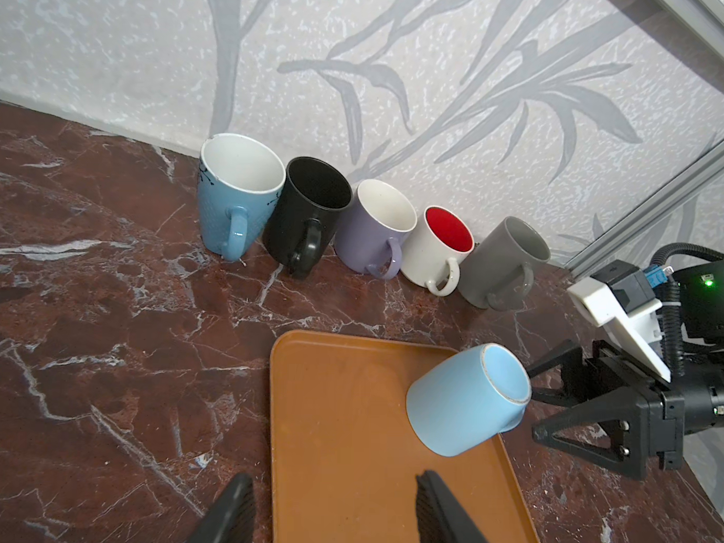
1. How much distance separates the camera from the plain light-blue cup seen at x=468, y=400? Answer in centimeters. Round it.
Estimated at 33 centimeters.
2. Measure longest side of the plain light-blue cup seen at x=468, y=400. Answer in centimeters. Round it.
Best guess, 12 centimeters.
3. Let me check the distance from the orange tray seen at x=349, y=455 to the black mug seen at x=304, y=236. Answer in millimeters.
Roughly 207 millimeters in a straight line.
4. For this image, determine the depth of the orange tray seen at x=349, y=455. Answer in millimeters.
Its depth is about 330 millimeters.
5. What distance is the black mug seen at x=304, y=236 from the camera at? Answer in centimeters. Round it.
It's 37 centimeters away.
